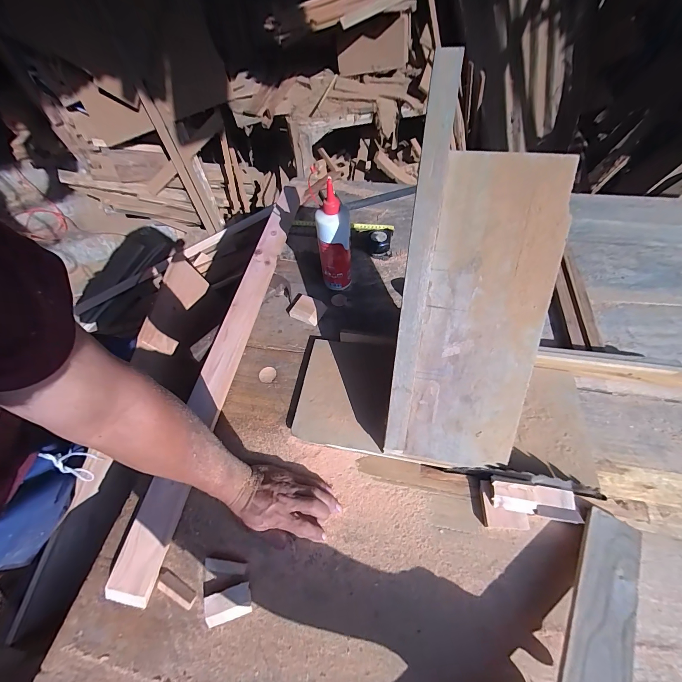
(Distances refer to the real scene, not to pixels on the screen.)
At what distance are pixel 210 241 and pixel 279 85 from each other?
107.0 cm

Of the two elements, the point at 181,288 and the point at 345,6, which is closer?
the point at 181,288

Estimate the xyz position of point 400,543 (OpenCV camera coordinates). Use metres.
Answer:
(0.086, 0.292, 0.438)

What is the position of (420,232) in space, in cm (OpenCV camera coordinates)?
(9.9, -13.6, 37.9)

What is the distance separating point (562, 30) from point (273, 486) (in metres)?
2.849

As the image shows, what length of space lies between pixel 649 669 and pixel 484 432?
1.034 feet

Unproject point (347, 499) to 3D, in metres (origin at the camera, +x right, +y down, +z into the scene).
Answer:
(0.010, 0.247, 0.473)

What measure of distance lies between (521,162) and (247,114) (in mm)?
1904

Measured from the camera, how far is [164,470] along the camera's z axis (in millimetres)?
344

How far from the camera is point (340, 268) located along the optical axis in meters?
0.659

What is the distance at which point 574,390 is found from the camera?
54.4cm

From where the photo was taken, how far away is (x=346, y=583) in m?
0.415

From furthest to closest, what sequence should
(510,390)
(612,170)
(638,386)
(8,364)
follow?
(612,170) > (638,386) > (510,390) > (8,364)

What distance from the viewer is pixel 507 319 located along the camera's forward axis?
15.58 inches

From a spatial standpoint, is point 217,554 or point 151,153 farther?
point 151,153

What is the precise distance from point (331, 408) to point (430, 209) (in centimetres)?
34.6

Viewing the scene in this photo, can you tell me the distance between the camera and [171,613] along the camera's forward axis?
408 millimetres

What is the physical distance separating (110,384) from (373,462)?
38.7 centimetres

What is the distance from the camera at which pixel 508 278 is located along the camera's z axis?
0.387m

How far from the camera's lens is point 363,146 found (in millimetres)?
2193

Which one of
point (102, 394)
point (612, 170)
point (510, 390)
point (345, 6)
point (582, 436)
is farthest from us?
point (612, 170)

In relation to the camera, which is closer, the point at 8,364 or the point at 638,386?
the point at 8,364

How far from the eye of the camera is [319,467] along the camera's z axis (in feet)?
1.642
